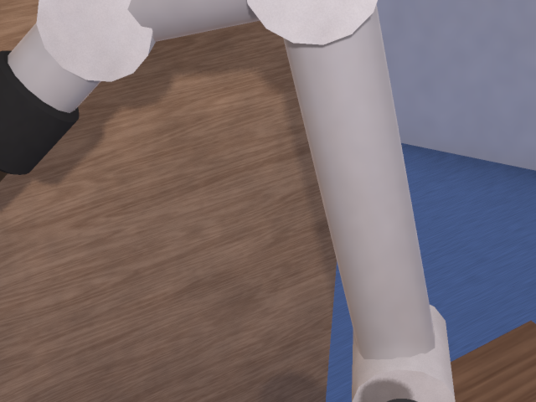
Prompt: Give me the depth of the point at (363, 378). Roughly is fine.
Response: 57 centimetres.

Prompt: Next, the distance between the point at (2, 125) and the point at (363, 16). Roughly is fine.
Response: 24 centimetres.

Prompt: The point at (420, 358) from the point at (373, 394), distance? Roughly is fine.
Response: 4 centimetres.

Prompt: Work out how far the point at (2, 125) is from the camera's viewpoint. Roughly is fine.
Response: 53 centimetres.

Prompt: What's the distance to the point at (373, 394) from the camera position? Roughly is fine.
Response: 57 centimetres.

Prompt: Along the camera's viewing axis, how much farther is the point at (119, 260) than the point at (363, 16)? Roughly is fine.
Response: 48 centimetres.

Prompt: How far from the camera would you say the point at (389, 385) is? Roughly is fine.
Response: 56 centimetres.

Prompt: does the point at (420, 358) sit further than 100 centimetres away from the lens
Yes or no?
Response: No.

